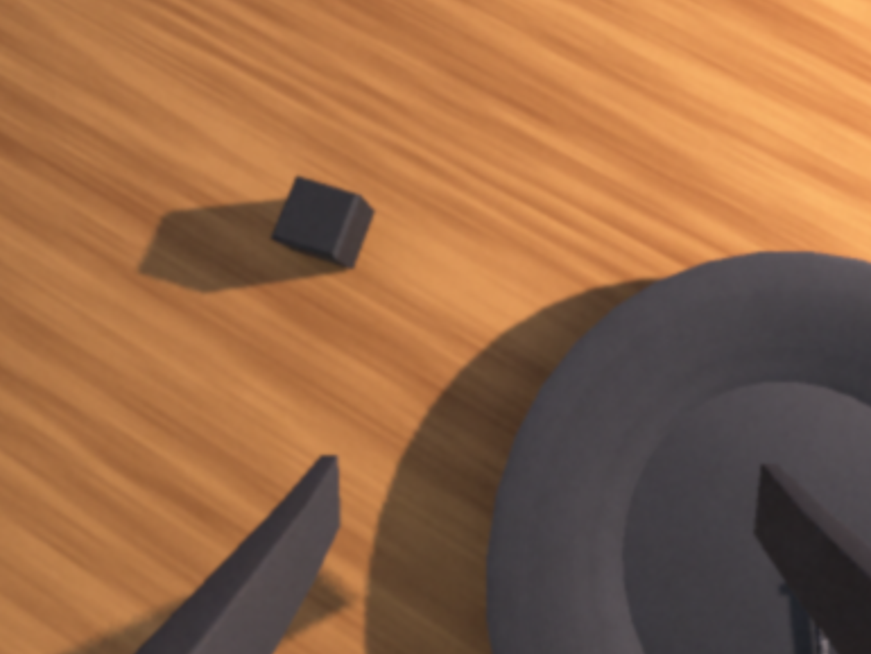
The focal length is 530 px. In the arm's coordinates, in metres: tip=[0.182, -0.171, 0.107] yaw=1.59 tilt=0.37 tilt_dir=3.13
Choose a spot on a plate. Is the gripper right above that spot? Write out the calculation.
Plate: pixel (813, 397)
Spot straight below the gripper: (537, 465)
Gap right in the image ≈ 0.090 m
Gap up in the image ≈ 0.020 m
Image right, in the arm's axes = (cos(yaw), sin(yaw)) = (cos(1.59), sin(1.59)) = (-0.019, 1.000)
Image up, in the arm's axes = (-sin(yaw), cos(yaw)) = (-1.000, -0.019)
Move = gap right * image right + gap up * image up = 0.090 * (-0.019, 1.000) + 0.020 * (-1.000, -0.019) = (-0.022, 0.090) m
Goal = tip + move = (0.182, -0.171) + (-0.022, 0.090) = (0.160, -0.081) m
Length of the move = sqrt((-0.022)^2 + 0.090^2) = 0.093 m
Lined up (within 0.02 m)? 0.093 >= 0.02, so no
